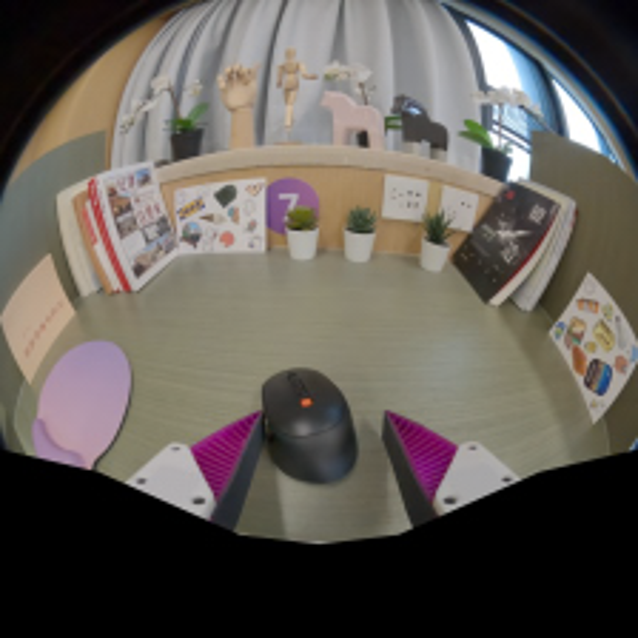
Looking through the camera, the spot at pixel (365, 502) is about 15 cm away.
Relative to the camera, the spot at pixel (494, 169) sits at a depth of 38 cm.
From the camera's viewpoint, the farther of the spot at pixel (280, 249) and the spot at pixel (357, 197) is the spot at pixel (280, 249).
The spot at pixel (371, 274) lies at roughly 42 cm from the camera.
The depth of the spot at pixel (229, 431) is 13 cm.
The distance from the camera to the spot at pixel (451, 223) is 44 cm.
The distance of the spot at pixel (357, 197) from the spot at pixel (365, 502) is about 47 cm.
